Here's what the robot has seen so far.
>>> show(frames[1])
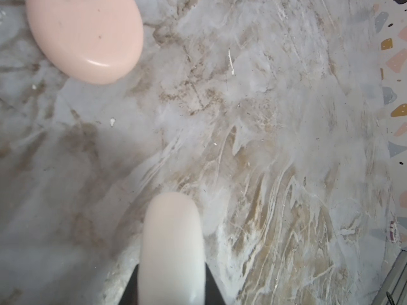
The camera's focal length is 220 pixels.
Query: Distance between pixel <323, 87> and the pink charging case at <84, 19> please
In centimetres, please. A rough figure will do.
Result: ~30 centimeters
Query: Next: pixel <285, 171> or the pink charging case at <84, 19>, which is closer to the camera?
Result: The pink charging case at <84, 19>
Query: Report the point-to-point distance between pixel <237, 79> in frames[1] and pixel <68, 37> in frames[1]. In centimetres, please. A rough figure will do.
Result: ~13 centimeters
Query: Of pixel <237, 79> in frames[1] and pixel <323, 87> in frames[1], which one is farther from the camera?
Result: Pixel <323, 87> in frames[1]
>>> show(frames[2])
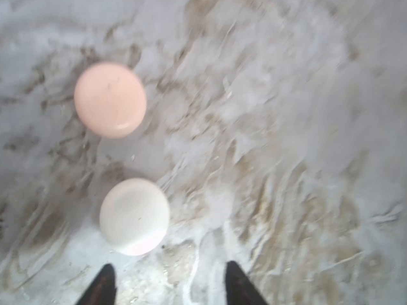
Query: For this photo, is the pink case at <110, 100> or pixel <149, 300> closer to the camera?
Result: The pink case at <110, 100>
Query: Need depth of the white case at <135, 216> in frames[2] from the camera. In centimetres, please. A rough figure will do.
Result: ~15 centimeters
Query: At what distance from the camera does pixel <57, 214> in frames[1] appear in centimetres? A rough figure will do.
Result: ~9 centimeters
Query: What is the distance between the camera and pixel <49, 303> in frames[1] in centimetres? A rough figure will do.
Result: ~8 centimeters
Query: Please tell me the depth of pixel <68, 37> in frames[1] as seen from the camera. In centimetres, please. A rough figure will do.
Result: ~8 centimeters
